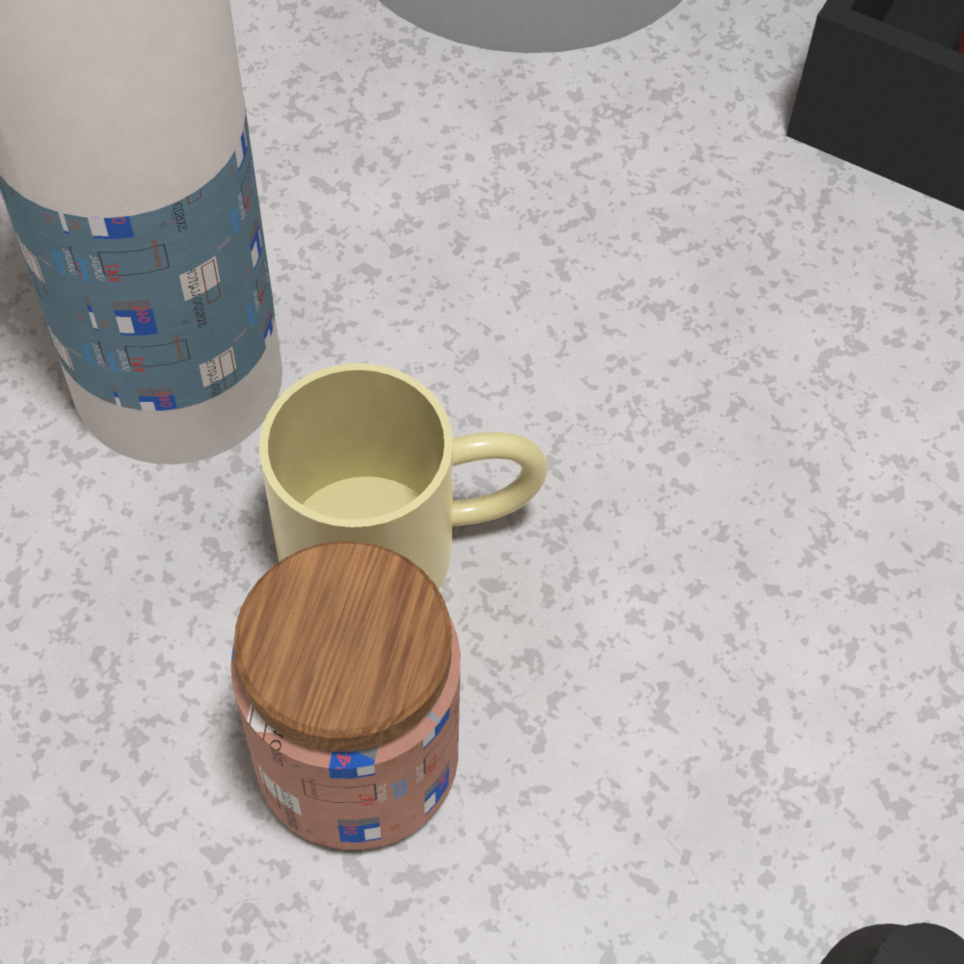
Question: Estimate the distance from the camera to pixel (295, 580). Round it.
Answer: Roughly 53 centimetres.

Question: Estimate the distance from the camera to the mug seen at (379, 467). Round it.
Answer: Roughly 66 centimetres.

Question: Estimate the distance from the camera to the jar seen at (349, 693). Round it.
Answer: Roughly 51 centimetres.

